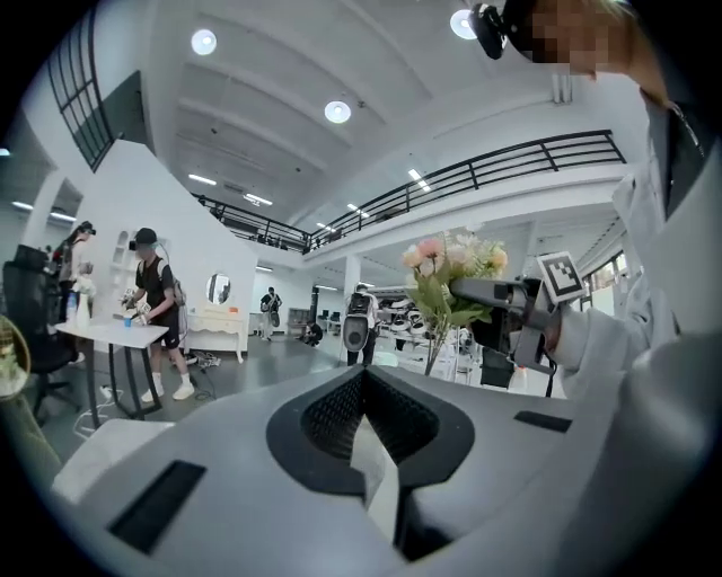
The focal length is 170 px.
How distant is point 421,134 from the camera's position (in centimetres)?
311.1

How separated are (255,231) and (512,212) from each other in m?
6.604

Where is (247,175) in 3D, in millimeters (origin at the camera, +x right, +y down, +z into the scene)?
(-4601, -4342, 5376)

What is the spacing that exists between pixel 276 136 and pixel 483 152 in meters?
5.633

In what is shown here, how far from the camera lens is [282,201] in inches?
280.47

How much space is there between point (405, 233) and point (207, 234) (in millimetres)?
3828

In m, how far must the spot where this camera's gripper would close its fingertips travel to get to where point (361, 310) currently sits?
2.106

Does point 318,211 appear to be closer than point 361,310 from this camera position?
No

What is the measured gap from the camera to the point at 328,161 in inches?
200.15

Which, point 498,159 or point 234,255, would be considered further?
point 234,255

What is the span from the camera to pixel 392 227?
3.108 meters

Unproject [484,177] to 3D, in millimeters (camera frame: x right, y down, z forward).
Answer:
(2038, -1773, 2211)

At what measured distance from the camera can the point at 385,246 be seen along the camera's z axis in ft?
10.953

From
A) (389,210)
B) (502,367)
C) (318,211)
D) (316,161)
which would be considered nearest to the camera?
(502,367)

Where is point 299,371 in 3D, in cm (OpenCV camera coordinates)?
(-112.9, 158.5, 275.1)

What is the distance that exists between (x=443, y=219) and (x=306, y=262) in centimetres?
454.5

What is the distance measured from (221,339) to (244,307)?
78.1cm

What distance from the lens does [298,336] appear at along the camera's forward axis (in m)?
6.302

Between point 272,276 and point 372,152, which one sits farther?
point 272,276

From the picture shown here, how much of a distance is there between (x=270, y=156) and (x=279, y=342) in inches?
246.77

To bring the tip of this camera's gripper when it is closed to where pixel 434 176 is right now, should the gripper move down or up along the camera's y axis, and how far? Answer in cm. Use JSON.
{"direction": "up", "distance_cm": 213.5}

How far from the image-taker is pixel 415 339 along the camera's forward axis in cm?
260.7

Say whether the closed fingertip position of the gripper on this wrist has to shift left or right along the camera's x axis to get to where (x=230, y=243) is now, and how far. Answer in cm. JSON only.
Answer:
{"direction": "left", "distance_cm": 270.3}

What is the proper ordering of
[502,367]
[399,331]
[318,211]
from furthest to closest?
[318,211] > [399,331] > [502,367]

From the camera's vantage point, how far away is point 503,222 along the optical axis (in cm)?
194.7

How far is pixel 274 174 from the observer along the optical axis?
5.522 meters

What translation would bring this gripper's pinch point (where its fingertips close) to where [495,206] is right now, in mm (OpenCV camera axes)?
(1856, -1127, 1796)
